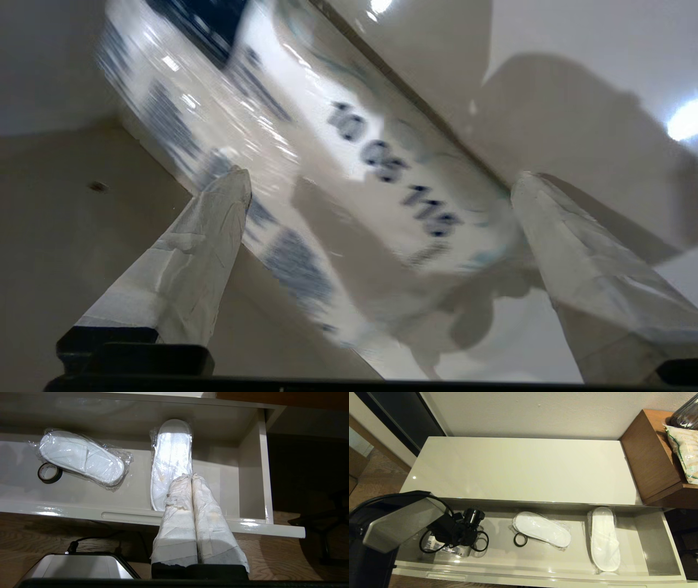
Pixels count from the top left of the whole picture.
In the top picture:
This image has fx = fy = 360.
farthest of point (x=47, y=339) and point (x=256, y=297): point (x=256, y=297)
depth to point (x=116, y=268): 176 millimeters
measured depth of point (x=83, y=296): 160 millimeters
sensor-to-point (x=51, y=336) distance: 143 millimeters
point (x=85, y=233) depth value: 179 millimeters
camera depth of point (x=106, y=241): 183 millimeters
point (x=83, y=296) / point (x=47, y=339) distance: 22 millimeters
